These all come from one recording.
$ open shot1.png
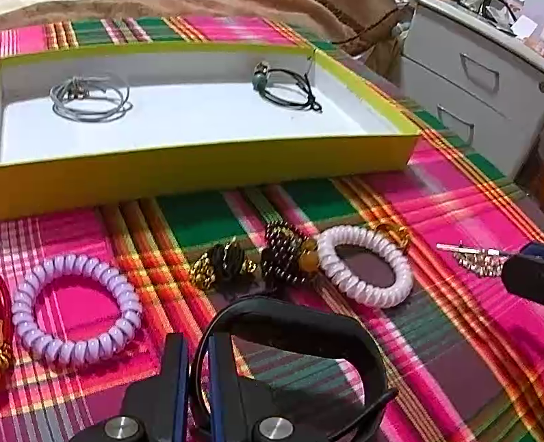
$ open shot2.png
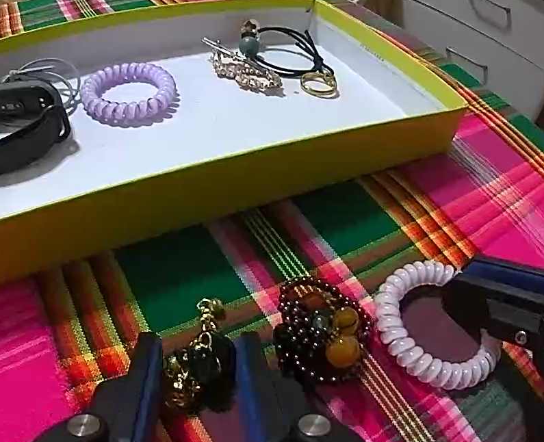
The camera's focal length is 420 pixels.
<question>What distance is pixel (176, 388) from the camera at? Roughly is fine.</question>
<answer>Around 11 centimeters.</answer>
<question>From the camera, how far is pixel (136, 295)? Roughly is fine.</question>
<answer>Around 14 centimeters.</answer>
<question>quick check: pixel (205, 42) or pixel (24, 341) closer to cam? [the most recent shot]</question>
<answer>Pixel (24, 341).</answer>
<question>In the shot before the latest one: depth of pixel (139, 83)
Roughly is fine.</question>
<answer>Around 31 centimeters.</answer>
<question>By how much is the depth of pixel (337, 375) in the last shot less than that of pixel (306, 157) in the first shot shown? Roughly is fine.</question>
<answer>13 centimeters.</answer>
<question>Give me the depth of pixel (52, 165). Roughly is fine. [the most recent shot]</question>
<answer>Around 17 centimeters.</answer>
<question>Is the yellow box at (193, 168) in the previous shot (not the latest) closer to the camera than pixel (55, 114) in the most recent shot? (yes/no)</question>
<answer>No.</answer>
